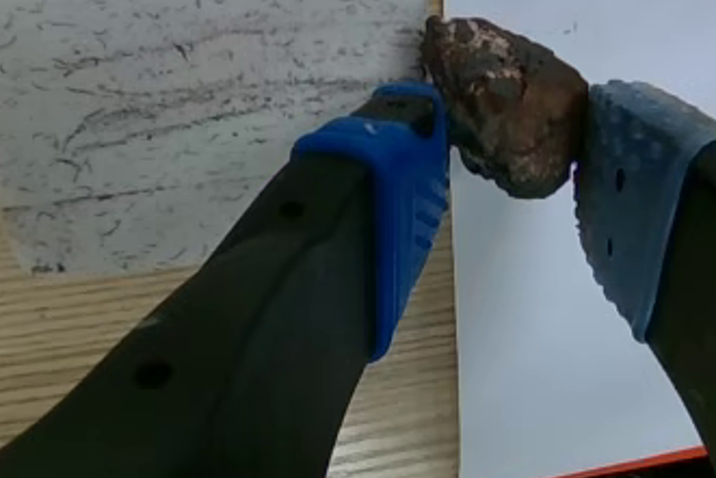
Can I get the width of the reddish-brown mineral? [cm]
2.6
